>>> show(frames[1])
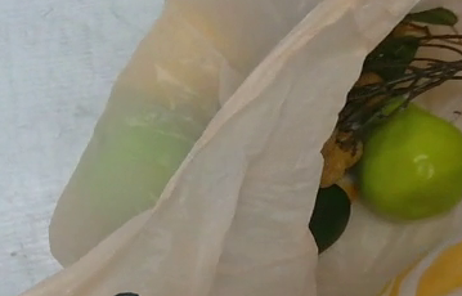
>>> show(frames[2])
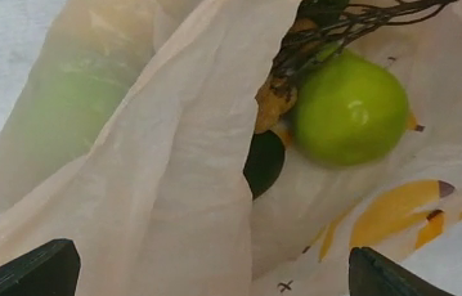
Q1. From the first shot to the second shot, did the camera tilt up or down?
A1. down

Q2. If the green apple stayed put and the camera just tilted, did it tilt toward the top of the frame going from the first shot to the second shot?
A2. no

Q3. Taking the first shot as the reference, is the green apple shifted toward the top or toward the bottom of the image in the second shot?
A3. toward the top

